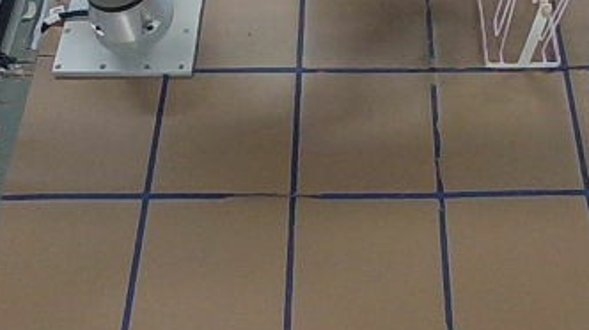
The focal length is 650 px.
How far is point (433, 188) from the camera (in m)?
1.06
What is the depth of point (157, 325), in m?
0.96
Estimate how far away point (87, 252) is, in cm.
101.7
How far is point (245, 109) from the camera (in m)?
1.15
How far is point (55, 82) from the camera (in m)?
1.17
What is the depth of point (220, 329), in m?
0.96
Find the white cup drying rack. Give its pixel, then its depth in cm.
(538, 7), 102.7 cm
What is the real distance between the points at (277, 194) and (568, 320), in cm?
48.3
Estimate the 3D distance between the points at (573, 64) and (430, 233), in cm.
41.6
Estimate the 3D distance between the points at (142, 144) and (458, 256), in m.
0.56
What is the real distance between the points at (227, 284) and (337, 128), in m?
0.31
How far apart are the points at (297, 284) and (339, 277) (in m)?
0.07
